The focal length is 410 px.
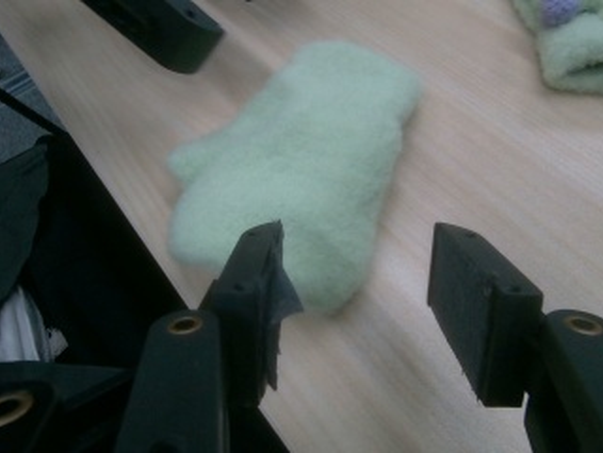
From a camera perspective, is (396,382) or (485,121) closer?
(396,382)

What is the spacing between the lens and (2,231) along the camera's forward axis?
274 mm

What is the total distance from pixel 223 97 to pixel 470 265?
15.1cm

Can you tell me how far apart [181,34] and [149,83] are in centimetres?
7.1

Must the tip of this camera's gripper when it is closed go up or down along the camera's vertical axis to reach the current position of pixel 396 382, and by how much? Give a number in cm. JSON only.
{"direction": "down", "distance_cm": 4.2}

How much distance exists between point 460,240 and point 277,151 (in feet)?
0.249

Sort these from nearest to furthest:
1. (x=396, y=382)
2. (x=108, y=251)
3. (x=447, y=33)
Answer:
(x=396, y=382)
(x=447, y=33)
(x=108, y=251)

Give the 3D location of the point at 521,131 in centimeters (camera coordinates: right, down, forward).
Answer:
(9.0, -3.9, 16.4)

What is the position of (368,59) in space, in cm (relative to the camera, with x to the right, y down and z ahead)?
(2.8, -6.8, 16.7)

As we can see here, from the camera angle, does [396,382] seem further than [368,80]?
No

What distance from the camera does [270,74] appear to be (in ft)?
0.643

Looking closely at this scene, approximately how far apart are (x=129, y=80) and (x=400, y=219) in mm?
151

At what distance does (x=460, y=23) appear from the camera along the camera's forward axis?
19.8 centimetres

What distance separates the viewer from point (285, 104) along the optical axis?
6.16 inches

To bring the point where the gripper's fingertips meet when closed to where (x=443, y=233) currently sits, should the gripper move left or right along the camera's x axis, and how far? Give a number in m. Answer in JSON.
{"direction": "right", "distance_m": 0.018}

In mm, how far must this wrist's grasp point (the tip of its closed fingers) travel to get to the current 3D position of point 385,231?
42

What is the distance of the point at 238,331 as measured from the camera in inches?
2.73

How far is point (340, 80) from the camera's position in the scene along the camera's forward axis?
0.526 ft

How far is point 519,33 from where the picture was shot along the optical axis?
0.190 meters

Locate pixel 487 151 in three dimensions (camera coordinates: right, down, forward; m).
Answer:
(0.075, -0.030, 0.161)

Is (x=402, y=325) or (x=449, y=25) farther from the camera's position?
(x=449, y=25)

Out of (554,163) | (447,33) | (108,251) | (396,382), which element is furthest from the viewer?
(108,251)

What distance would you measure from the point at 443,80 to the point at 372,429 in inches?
5.78

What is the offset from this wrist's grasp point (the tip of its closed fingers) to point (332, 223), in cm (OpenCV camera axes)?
(-0.4, -0.7, 1.7)

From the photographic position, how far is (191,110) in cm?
19.1

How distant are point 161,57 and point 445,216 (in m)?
0.117

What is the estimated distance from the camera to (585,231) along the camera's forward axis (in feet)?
0.461
